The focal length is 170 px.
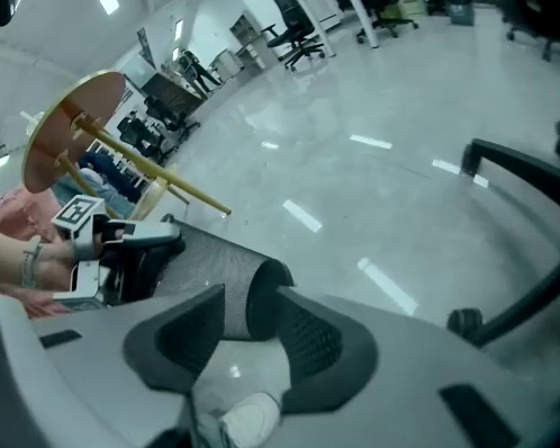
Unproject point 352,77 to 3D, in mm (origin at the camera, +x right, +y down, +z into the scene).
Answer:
(460, -840, 772)

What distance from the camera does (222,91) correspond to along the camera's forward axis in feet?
9.516

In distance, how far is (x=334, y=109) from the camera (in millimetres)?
690

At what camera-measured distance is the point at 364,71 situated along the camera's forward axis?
73.9 centimetres

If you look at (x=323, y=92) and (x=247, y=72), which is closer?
(x=323, y=92)

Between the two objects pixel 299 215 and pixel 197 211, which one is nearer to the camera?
pixel 299 215

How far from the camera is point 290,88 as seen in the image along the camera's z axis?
3.874 ft

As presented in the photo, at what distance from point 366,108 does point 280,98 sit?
85.1 centimetres

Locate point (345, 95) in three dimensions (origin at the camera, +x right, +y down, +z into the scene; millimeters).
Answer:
(354, -634, 708)

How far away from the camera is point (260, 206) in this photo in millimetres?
615

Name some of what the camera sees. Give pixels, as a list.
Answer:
- basket (216, 261)

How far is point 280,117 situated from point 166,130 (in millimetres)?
3004

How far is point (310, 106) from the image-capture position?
821mm

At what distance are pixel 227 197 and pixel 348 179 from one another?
1.736 feet

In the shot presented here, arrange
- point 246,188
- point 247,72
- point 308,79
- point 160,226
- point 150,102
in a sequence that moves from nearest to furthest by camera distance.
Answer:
1. point 160,226
2. point 246,188
3. point 308,79
4. point 150,102
5. point 247,72

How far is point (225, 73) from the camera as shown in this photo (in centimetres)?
334.3

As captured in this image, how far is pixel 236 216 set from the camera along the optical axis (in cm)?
65.8

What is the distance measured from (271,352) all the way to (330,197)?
427 millimetres
